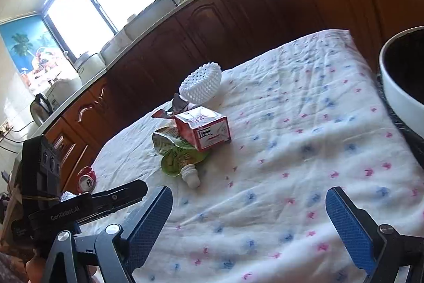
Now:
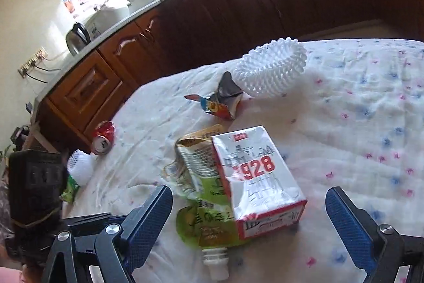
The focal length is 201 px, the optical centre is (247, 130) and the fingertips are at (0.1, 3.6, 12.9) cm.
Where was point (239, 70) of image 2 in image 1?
[183, 87]
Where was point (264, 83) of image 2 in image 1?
[199, 91]
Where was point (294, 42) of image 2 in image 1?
[211, 64]
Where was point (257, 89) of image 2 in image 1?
[196, 96]
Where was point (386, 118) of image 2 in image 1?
[268, 80]
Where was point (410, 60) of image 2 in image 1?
[286, 49]
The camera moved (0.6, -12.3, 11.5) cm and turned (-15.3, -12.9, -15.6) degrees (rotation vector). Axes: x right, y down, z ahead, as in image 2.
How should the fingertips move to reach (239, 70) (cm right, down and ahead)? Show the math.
In image 1: (183, 87)
Lens distortion: small
Without the rotation = (183, 87) rotated by (15.3, 12.9, 15.6) degrees = (248, 18)
Shift in y = 18 - 70 = -52 px
Pixels from centre = 18 - 130 = -112 px
Depth = (focal length * move down - pixels from centre * move ahead) / shift = (201 * (-12.3) - (-112) * 11.5) / (-52) = (-2472.3 - (-1288)) / (-52) = -1184.3 / (-52) = 22.8 cm
Right of the camera ~ -0.8 cm
Down from the camera ~ -7.0 cm
Offset = (right, down, depth) - fingertips = (-0.8, -7.0, 22.8) - (0.1, 3.6, 12.9) = (-0.9, -10.6, 9.9) cm
Between the fingers? no
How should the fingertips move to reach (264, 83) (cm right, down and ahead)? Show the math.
In image 1: (199, 91)
Lens distortion: small
Without the rotation = (199, 91) rotated by (15.3, 12.9, 15.6) degrees = (263, 26)
Shift in y = 26 - 83 = -57 px
Pixels from centre = 26 - 130 = -104 px
Depth = (focal length * move down - pixels from centre * move ahead) / shift = (201 * (-12.3) - (-104) * 11.5) / (-57) = (-2472.3 - (-1196)) / (-57) = -1276.3 / (-57) = 22.4 cm
Right of the camera = (x - centre x) * depth / focal length = (264 - 247) * 22.4 / 201 = 1.9 cm
Down from the camera = (y - centre y) * depth / focal length = (83 - 130) * 22.4 / 201 = -5.2 cm
Offset = (right, down, depth) - fingertips = (1.9, -5.2, 22.4) - (0.1, 3.6, 12.9) = (1.8, -8.8, 9.5) cm
Between the fingers? no
